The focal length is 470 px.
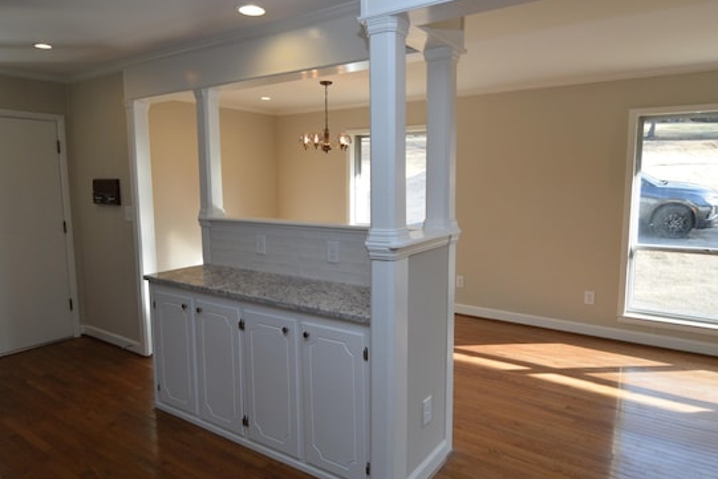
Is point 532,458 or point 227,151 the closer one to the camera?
point 532,458

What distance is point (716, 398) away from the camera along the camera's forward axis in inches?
126

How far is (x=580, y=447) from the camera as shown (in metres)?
2.63

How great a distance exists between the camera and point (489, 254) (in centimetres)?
511

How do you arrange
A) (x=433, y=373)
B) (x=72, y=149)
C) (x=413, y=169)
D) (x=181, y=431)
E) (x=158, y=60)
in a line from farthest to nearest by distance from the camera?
(x=413, y=169) > (x=72, y=149) > (x=158, y=60) > (x=181, y=431) > (x=433, y=373)

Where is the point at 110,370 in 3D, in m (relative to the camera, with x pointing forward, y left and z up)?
(3.81, 1.97, -1.04)

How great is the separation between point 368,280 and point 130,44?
2457 mm

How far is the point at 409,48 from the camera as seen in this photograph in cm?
236

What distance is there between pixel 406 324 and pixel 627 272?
321 cm

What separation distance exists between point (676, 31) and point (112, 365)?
4.75 m

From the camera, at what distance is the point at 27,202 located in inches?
167

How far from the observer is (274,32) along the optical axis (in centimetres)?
291

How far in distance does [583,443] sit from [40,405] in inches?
137

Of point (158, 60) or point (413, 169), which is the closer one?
point (158, 60)

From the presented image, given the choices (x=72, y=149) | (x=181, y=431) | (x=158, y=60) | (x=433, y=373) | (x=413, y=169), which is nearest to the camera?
(x=433, y=373)

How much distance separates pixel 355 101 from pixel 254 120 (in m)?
1.55

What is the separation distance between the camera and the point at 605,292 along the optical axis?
444cm

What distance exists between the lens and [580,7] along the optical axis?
249 centimetres

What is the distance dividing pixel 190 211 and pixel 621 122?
4609mm

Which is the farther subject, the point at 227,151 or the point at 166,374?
the point at 227,151

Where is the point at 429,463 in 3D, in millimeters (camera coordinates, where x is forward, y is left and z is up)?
(2365, -355, -1126)

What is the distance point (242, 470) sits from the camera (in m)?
2.47

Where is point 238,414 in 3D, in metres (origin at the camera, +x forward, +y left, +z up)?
(2.67, 0.67, -0.98)
